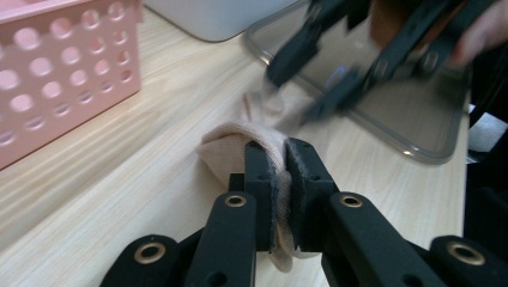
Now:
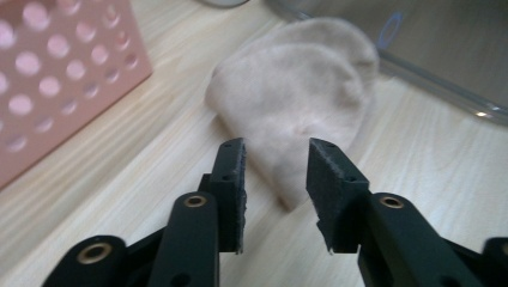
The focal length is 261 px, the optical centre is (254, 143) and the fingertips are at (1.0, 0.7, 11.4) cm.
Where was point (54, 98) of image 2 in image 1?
[52, 101]
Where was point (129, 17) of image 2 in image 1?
[133, 39]
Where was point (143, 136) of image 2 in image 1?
[129, 146]
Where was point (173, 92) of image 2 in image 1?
[159, 109]
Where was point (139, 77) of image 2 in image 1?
[129, 91]
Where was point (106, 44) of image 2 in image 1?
[109, 60]
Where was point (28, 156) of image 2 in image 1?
[12, 152]
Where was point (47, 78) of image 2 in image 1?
[52, 82]
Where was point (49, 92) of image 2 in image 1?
[50, 95]
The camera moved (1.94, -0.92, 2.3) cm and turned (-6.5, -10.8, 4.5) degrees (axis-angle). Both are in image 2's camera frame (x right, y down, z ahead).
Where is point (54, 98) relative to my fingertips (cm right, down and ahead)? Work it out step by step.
Match in image 1: (52, 101)
Lens distortion: small
With the camera's turn undone = (52, 101) rotated by (6.5, 10.8, -4.5) degrees = (115, 89)
Parallax in x = 115 - 54 = 61 px
Pixels from centre = 115 - 254 = -139 px
Depth = (focal length * move right - pixels from centre * move ahead) / parallax = (261 * 1.94 - (-139) * 2.3) / 61 = (506.34 - (-319.7)) / 61 = 826.04 / 61 = 13.5 cm
Right of the camera = (x - centre x) * depth / focal length = (54 - 254) * 13.5 / 261 = -10.3 cm
Down from the camera = (y - centre y) * depth / focal length = (98 - 143) * 13.5 / 261 = -2.3 cm
Offset = (right, down, depth) - fingertips = (-10.3, -2.3, 13.5) - (1.0, 0.7, 11.4) = (-11.3, -3.0, 2.1) cm
Between the fingers? no
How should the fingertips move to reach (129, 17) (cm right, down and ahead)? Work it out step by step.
Match in image 1: (133, 39)
Lens distortion: small
With the camera's turn undone = (133, 39) rotated by (6.5, 10.8, -4.5) degrees = (176, 20)
Parallax in x = 176 - 129 = 47 px
Pixels from centre = 176 - 254 = -78 px
Depth = (focal length * move right - pixels from centre * move ahead) / parallax = (261 * 1.94 - (-78) * 2.3) / 47 = (506.34 - (-179.4)) / 47 = 685.74 / 47 = 14.6 cm
Right of the camera = (x - centre x) * depth / focal length = (129 - 254) * 14.6 / 261 = -7.0 cm
Down from the camera = (y - centre y) * depth / focal length = (17 - 143) * 14.6 / 261 = -7.0 cm
Offset = (right, down, depth) - fingertips = (-7.0, -7.0, 14.6) - (1.0, 0.7, 11.4) = (-8.0, -7.7, 3.2) cm
Between the fingers? no
